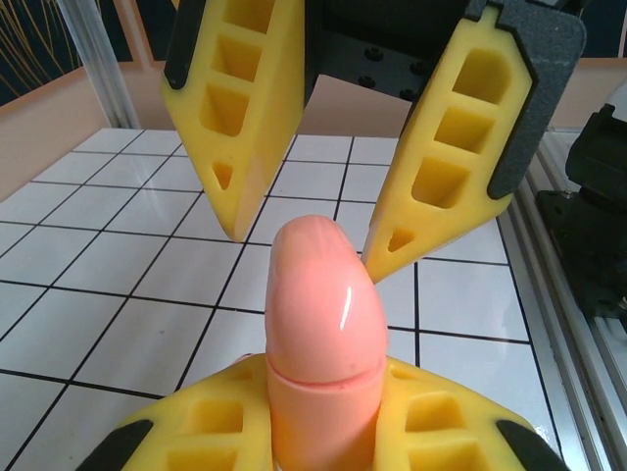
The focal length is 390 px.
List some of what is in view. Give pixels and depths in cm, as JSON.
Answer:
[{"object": "coral-pink charging case", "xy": [318, 314], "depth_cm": 6.1}]

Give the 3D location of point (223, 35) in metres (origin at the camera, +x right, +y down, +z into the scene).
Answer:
(-0.020, -0.045, 0.086)

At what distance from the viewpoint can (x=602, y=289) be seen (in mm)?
372

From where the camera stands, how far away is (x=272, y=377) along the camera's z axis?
2.56 inches

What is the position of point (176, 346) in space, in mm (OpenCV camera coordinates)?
(-126, 102, 362)

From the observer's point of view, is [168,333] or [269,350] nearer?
[269,350]

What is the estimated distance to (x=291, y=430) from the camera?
6.5 cm

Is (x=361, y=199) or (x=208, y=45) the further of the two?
(x=361, y=199)

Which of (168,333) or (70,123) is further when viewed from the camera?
(70,123)

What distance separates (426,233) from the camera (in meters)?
0.09

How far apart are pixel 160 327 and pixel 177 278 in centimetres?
6.6

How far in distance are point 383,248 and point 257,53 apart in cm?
5.3

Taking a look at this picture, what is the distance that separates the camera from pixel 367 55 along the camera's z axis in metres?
0.13

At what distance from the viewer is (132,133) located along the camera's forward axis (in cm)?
72.9

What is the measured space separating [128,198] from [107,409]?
12.89 inches

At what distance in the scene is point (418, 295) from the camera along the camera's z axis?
39.2 centimetres

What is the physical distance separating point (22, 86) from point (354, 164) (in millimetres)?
527

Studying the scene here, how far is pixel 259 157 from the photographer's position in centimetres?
9.5
